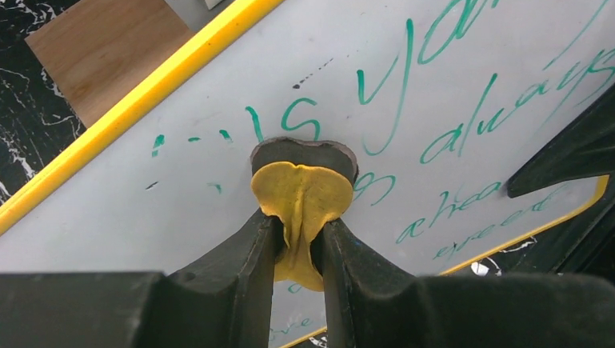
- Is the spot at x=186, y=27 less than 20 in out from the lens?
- yep
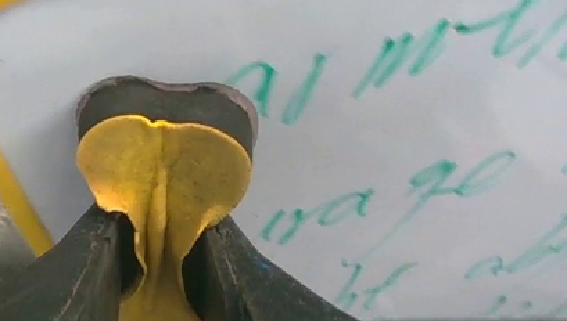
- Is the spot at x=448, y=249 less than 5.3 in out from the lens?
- nope
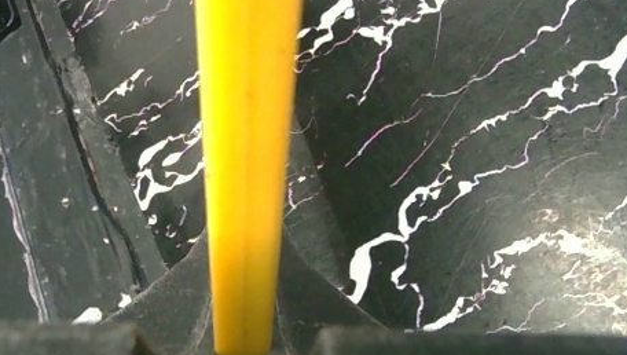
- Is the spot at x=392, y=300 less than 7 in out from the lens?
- nope
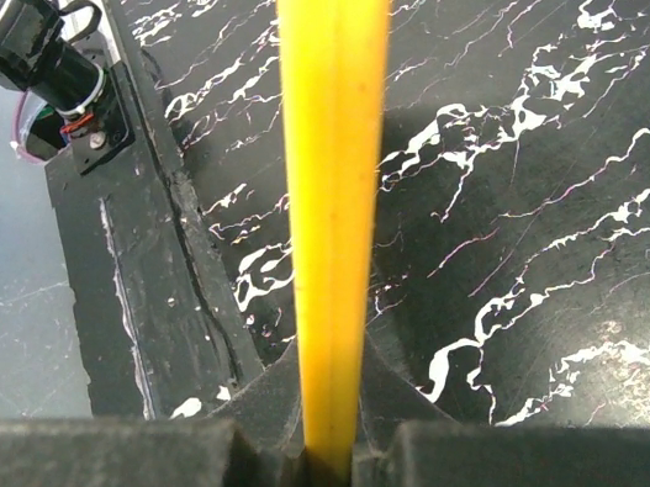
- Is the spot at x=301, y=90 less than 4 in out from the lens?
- yep
